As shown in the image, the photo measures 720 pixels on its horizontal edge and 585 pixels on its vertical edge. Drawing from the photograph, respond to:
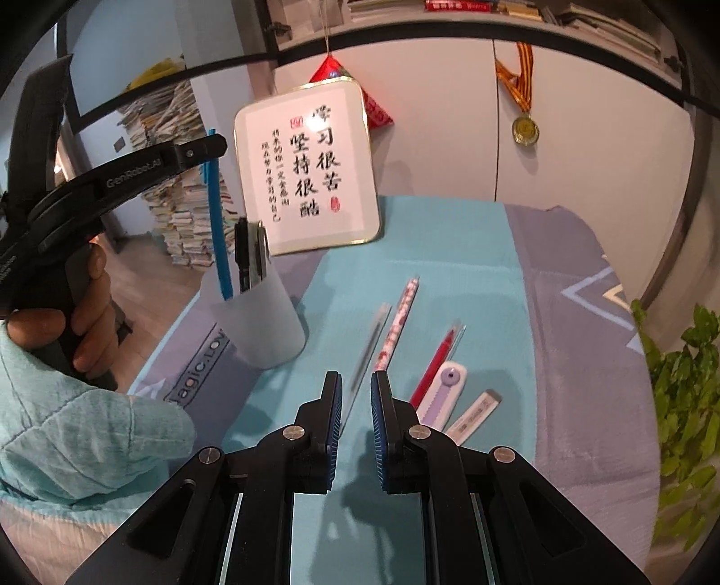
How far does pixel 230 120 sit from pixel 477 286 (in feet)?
2.395

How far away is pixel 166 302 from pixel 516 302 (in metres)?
1.612

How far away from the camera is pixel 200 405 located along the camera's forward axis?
9.15 inches

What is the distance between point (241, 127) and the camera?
1.042 ft

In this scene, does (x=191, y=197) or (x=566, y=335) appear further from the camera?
(x=191, y=197)

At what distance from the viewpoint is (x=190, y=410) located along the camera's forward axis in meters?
0.228

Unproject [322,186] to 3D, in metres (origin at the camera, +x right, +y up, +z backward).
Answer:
(-0.048, 0.163, -0.344)

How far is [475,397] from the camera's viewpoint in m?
0.201

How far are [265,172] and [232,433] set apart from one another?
33.0cm

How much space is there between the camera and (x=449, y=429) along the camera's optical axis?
181 millimetres

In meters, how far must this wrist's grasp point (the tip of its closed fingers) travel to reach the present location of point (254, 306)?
0.115

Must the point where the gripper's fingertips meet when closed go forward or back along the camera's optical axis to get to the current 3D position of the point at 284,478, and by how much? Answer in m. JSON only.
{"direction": "back", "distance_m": 0.070}

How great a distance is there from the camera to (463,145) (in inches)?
19.43

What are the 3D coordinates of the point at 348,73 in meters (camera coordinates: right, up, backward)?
(-0.019, 0.483, -0.419)

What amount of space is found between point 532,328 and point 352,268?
0.218 metres

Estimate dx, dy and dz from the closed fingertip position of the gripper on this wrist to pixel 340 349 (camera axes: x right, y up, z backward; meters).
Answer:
(-0.018, -0.003, -0.130)

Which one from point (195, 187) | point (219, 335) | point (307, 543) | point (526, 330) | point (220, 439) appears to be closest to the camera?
point (307, 543)

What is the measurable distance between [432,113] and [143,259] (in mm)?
2342

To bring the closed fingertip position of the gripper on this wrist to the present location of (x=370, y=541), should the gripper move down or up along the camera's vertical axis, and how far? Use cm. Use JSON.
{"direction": "down", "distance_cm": 12.2}

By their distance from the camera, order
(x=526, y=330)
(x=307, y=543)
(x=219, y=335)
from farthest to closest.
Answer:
(x=219, y=335)
(x=526, y=330)
(x=307, y=543)

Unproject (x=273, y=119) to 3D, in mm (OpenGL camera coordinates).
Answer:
(-119, 266, -311)

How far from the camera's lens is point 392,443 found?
7.4cm

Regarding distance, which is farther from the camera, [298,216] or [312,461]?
[298,216]

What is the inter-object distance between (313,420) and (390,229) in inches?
13.47

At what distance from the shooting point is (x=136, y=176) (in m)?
0.081

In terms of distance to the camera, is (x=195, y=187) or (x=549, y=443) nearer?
(x=549, y=443)

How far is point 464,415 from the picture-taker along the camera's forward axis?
18.5 cm
